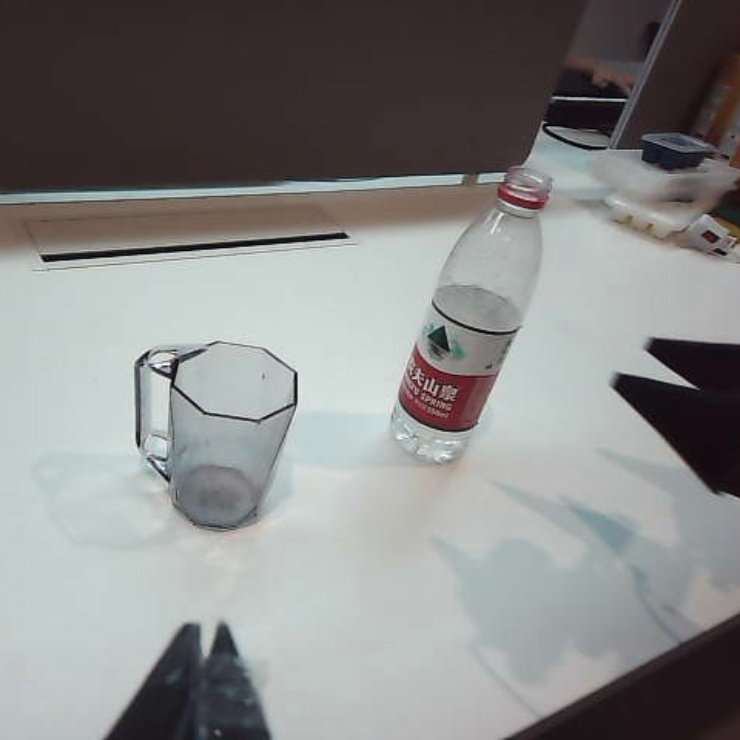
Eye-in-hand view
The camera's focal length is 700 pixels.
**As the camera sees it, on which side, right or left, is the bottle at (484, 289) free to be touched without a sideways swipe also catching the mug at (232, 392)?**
right

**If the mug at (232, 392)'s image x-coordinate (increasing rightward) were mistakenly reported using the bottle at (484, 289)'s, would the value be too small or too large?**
too large

